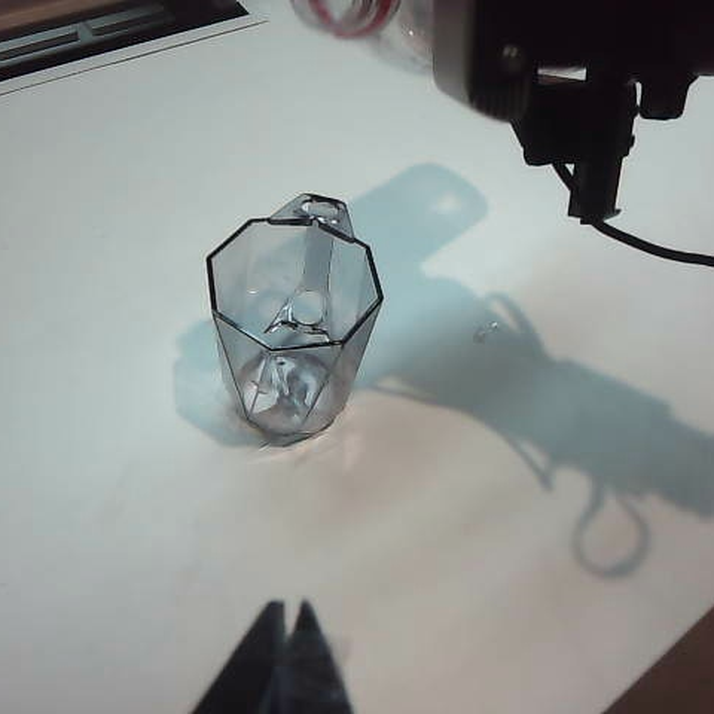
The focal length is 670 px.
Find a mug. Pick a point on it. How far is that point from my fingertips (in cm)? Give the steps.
Where the fingertips would meet: at (289, 629), depth: about 9.5 cm
Mug: at (296, 327), depth: about 39.2 cm
Ahead = object depth - fingertip depth = 39.2 - 9.5 = 29.7 cm
Right of the fingertips: about -2.5 cm
Down from the fingertips: about -5.6 cm
Straight-line distance = sqrt(ahead^2 + right^2 + down^2) = sqrt(29.7^2 + (-2.5)^2 + (-5.6)^2) = 30.3 cm
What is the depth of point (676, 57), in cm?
23.5
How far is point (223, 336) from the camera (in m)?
0.303
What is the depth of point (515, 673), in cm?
32.3
